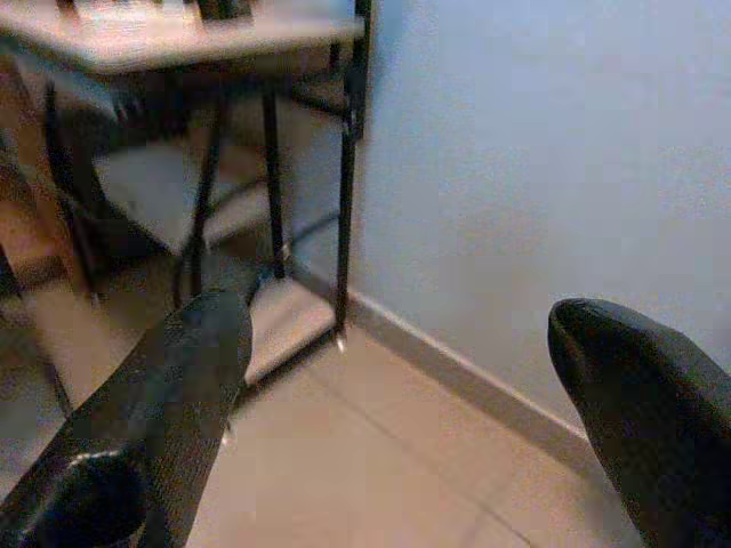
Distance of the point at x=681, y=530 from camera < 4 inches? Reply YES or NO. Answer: YES.
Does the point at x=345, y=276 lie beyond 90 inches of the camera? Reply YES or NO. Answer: NO.
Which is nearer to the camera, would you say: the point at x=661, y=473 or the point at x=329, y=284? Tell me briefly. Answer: the point at x=661, y=473
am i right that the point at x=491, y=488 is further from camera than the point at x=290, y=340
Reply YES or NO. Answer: NO.
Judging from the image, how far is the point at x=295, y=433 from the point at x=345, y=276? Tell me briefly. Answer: Around 13.5 inches.
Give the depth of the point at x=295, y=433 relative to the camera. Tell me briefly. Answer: Estimated at 36.4 inches.
